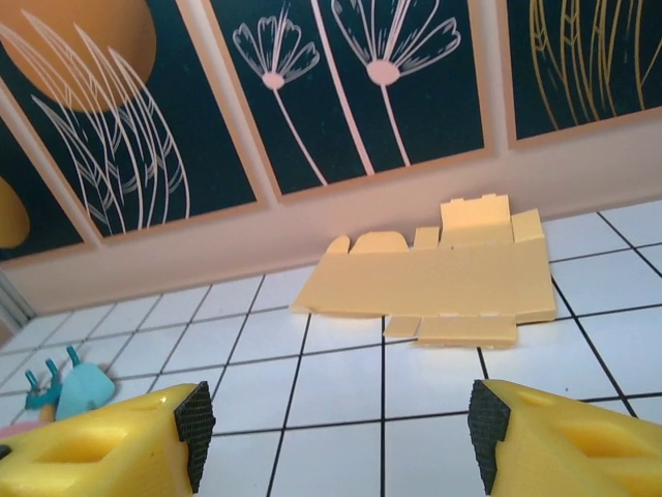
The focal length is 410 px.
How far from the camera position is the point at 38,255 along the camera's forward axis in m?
0.77

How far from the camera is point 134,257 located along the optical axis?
2.434 ft

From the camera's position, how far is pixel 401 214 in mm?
638

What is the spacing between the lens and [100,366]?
23.21 inches

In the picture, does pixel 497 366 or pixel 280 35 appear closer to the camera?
pixel 497 366

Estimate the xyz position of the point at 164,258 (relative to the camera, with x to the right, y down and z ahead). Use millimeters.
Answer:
(-299, 10, 735)

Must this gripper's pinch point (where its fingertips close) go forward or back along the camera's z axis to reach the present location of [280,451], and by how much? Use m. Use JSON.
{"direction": "forward", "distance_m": 0.288}

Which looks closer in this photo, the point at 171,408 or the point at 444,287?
the point at 171,408

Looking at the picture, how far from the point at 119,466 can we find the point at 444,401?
362mm

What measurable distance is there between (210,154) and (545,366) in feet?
1.72

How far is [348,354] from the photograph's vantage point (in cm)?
46.4

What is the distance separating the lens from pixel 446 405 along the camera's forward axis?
14.64 inches

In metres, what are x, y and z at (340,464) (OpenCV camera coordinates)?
(0.009, 0.184, 0.353)

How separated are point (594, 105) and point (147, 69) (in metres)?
0.61

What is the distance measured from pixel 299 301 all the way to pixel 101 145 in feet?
1.32

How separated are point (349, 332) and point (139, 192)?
430mm

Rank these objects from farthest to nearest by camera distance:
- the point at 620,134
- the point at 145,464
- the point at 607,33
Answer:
the point at 620,134
the point at 607,33
the point at 145,464

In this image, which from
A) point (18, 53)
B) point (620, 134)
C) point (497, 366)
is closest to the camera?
point (497, 366)

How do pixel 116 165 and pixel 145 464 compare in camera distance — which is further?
pixel 116 165

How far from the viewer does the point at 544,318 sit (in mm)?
421

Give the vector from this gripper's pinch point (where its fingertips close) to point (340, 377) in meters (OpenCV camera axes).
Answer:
(0.009, 0.099, 0.345)

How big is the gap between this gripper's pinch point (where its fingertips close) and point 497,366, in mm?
347

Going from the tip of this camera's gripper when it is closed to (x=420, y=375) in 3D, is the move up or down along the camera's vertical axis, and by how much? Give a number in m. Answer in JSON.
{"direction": "down", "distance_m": 0.089}

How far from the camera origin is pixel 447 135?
568 mm

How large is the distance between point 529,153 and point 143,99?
1.832 feet

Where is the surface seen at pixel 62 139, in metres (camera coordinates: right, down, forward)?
(-0.424, -0.180, 0.640)

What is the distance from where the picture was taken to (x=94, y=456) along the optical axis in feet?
0.24
